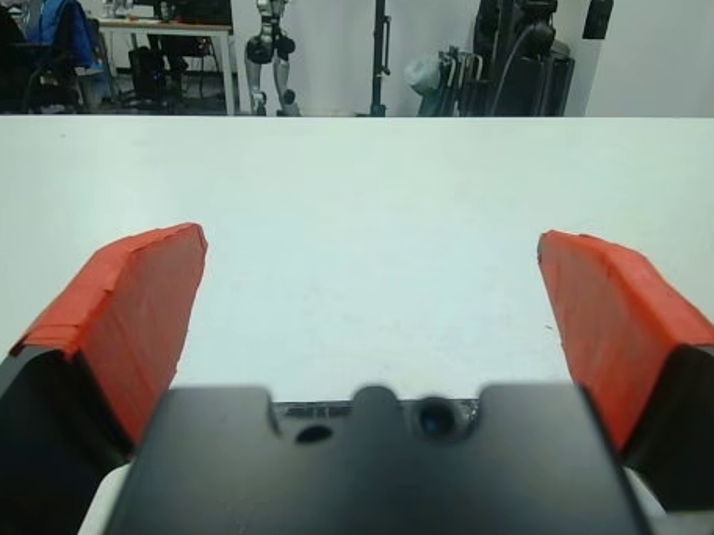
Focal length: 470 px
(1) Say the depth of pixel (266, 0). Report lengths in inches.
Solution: 142.4 in.
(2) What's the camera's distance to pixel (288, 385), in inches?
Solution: 7.2 in.
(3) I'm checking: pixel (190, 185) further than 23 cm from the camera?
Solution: Yep.
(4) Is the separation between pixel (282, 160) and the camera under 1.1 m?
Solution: Yep.
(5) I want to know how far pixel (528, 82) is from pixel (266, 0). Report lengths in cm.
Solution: 220.6 cm.
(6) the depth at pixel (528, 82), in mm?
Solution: 2442 mm.
